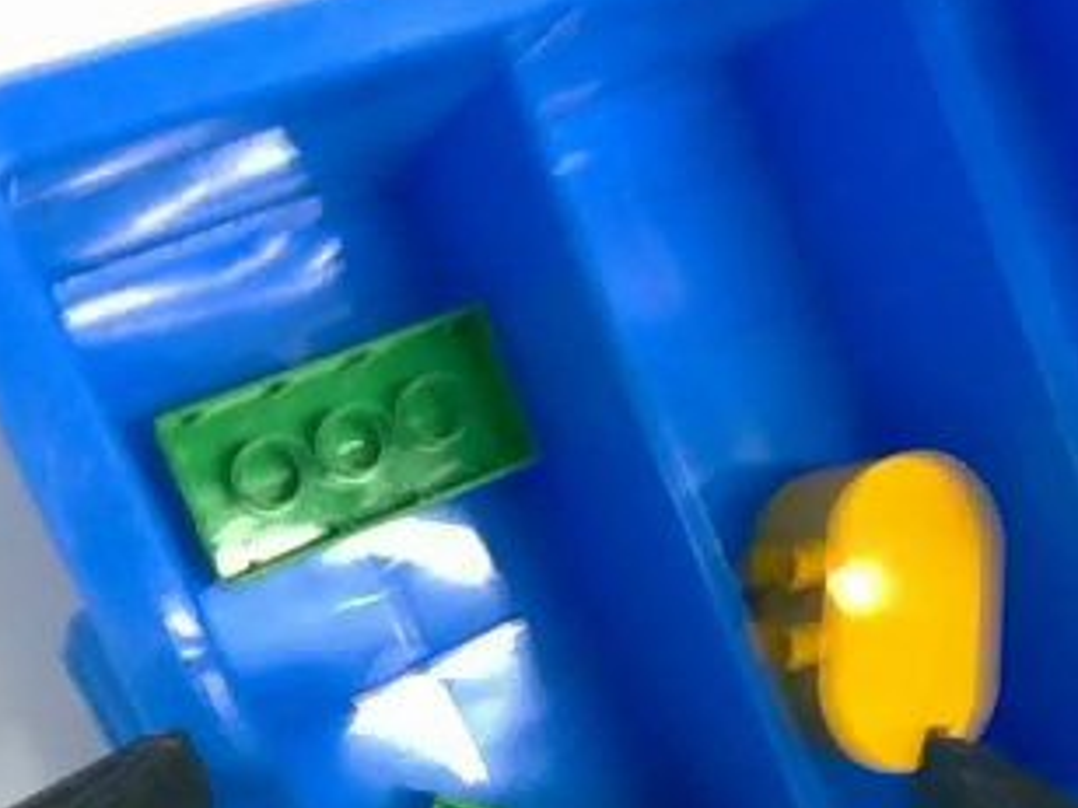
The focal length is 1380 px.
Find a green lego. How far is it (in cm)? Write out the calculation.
Location: (316, 452)
Edges: (186, 503), (505, 377)
Apparent size = √((505 − 186)² + (503 − 377)²) = 343 px
Real size ≈ 6.1 cm
Distance = focal length × real size ÷ apparent size = 1380 × 6.1 ÷ 343 = 24.5 cm
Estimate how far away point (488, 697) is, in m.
0.267
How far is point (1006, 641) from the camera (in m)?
0.297
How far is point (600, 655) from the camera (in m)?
0.271
